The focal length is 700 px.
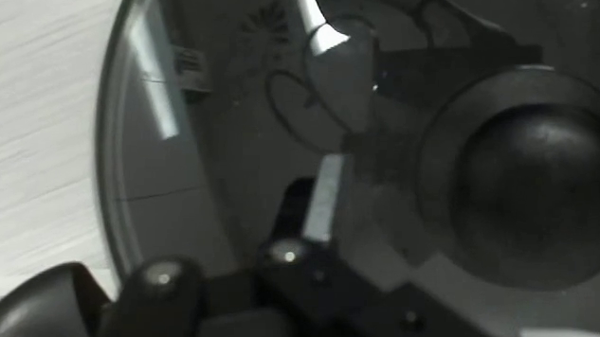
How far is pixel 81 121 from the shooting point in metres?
0.332

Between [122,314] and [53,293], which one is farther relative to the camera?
[53,293]

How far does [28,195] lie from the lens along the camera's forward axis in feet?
1.125

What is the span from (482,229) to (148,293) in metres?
0.088

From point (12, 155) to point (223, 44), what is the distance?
17.3 cm

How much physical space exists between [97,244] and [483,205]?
0.225 m

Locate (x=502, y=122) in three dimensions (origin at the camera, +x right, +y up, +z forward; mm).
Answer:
(49, 11, 164)

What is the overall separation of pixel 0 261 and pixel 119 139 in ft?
0.544

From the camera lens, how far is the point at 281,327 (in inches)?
4.50

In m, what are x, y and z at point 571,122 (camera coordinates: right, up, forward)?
(0.065, 0.011, 0.159)

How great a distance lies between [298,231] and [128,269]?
106 millimetres

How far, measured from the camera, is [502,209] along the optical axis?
164mm

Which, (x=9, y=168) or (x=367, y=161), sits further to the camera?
(x=9, y=168)

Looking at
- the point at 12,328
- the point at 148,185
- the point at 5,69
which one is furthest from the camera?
the point at 5,69

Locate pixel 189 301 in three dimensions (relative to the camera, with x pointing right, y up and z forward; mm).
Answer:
(-16, -19, 108)

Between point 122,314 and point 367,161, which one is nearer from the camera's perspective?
point 122,314

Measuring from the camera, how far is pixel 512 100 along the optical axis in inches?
6.53

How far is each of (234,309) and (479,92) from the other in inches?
3.43

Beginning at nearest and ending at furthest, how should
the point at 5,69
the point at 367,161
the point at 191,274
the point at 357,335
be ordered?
1. the point at 357,335
2. the point at 191,274
3. the point at 367,161
4. the point at 5,69

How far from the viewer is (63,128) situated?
33.4 cm

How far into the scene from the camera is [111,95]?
0.215 meters

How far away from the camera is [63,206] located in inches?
13.45

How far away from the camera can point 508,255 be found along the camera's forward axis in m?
0.166
